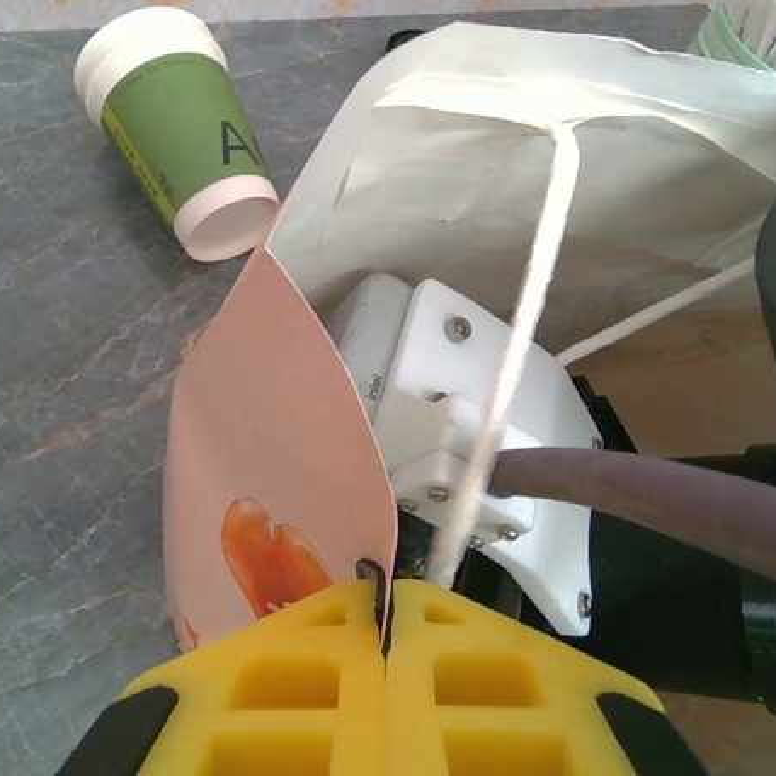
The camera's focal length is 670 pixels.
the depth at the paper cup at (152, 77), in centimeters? Around 37cm.
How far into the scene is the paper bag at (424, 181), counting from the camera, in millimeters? 131mm or so.
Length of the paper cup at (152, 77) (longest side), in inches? 6in end to end.
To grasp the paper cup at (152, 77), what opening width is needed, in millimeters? Just about 71mm.
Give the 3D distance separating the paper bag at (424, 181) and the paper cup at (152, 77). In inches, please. I get 12in.
